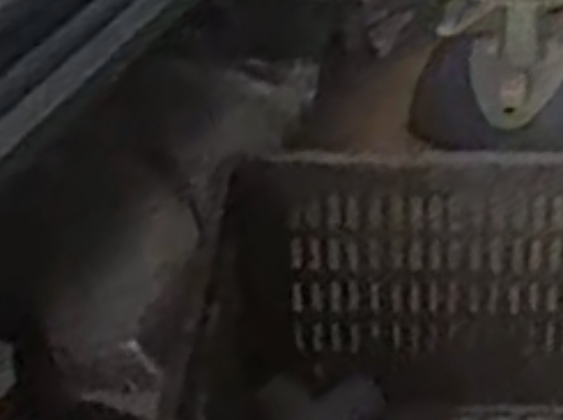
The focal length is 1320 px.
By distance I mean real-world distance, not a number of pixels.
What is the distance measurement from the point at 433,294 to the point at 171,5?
1.125 ft

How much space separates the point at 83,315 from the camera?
1.04 m

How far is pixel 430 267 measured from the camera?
46.00 inches

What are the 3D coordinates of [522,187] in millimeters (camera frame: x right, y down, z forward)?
(204, -19, 1109)

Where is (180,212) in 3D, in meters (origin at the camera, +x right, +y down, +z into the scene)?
(-0.085, 0.001, 1.145)

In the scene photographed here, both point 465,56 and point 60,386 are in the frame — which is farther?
point 465,56

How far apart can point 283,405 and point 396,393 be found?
10.2cm

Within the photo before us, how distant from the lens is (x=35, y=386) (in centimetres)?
101.6

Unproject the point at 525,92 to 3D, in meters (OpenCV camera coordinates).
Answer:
(0.312, -0.150, 1.677)

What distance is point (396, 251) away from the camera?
1.16m

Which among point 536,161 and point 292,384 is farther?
point 292,384

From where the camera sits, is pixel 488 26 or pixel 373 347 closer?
pixel 373 347

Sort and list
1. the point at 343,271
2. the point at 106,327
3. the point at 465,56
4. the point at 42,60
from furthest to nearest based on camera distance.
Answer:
the point at 465,56 → the point at 343,271 → the point at 106,327 → the point at 42,60

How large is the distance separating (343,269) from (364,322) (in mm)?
57

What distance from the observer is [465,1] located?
172.2cm

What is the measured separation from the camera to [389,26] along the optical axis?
1906 millimetres

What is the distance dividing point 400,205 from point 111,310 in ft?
0.85

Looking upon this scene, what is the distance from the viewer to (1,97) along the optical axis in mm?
892

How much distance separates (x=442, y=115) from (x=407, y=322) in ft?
1.94

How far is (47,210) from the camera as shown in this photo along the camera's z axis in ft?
3.34

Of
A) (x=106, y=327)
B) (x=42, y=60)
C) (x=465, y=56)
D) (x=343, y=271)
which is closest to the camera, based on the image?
(x=42, y=60)

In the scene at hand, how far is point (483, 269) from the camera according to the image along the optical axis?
116.4 centimetres

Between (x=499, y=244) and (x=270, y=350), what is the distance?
22.4 centimetres
